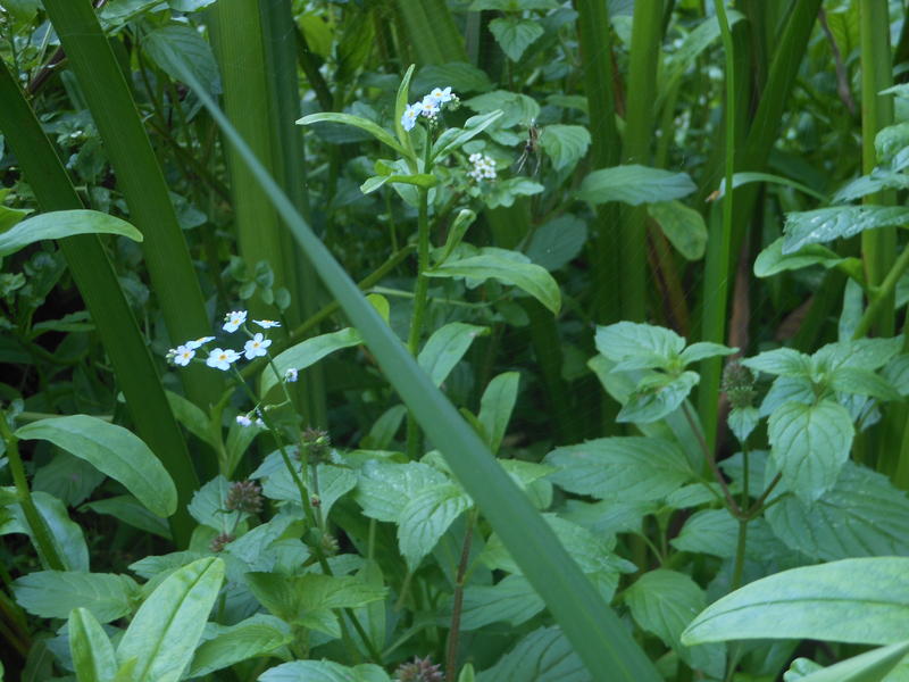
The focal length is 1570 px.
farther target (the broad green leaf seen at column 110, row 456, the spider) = The spider.
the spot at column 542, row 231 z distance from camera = 603 mm.
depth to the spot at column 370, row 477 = 454 mm.
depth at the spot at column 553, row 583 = 307 mm.
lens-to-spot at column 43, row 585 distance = 431 mm.
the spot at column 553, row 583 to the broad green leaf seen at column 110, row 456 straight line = 170 mm.
